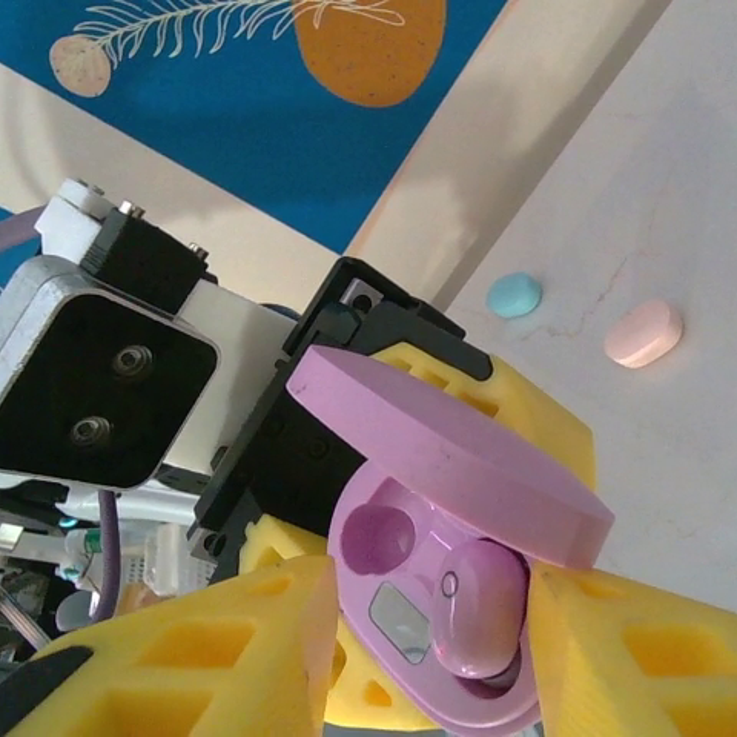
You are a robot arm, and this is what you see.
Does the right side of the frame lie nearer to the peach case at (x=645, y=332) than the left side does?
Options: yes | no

yes

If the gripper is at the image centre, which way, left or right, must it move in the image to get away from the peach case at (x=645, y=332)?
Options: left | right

left

